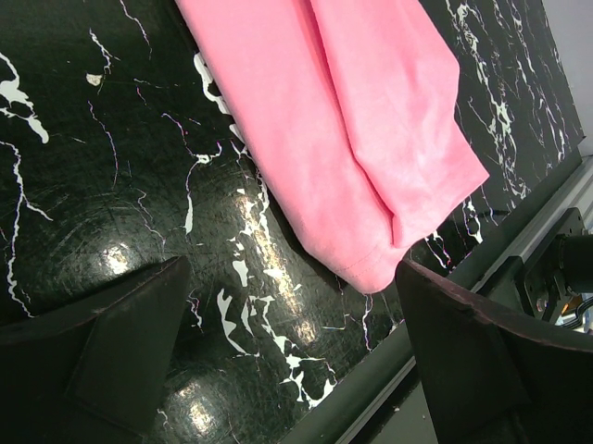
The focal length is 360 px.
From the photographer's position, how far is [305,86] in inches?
8.60

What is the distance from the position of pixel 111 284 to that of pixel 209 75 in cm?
11.7

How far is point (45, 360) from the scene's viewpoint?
2.61 inches

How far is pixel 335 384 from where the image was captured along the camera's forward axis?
210 mm

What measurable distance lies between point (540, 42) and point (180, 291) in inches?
23.07

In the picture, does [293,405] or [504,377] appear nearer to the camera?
[504,377]

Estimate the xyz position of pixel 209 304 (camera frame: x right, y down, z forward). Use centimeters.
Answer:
(-4.2, 3.8, 17.4)

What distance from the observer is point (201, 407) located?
0.539ft

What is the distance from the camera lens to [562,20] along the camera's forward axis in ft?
1.712

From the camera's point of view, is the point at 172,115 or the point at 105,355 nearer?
the point at 105,355

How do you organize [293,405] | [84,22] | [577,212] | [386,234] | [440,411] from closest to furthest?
[440,411] < [84,22] < [293,405] < [386,234] < [577,212]

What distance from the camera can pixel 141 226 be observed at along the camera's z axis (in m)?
0.161

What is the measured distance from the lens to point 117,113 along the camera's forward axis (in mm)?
161

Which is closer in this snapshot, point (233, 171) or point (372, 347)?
point (233, 171)

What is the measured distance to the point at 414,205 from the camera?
236 millimetres

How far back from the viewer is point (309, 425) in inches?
8.16

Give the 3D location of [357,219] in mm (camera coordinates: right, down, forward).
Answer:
(35, -3, 213)

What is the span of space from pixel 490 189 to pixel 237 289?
0.283 m

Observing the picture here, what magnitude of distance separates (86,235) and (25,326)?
80 mm

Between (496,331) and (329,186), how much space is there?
144 mm

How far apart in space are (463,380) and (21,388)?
0.316 ft

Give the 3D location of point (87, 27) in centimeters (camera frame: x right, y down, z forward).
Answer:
(-9.4, -8.9, 16.0)

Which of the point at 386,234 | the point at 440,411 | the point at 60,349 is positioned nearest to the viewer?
the point at 60,349
